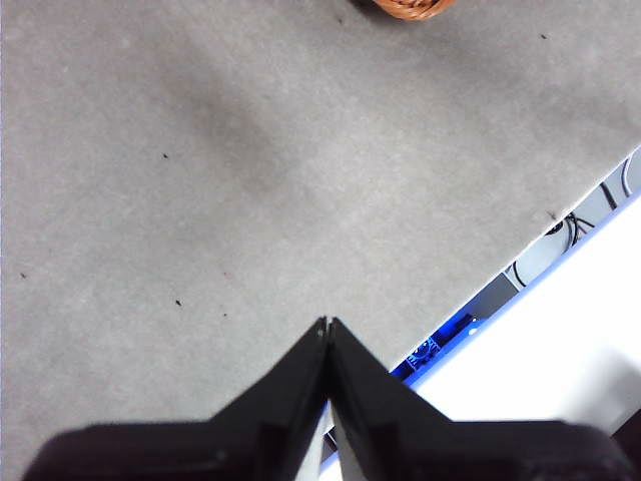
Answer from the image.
From the lens, the surface at (237,182) is about 382 millimeters away.
The camera is separated from the surface at (398,18) by 405 millimeters.
The camera depth at the surface at (611,79) is 404 millimeters.
From the viewpoint of this photo, the surface at (626,302) is 388 millimeters away.
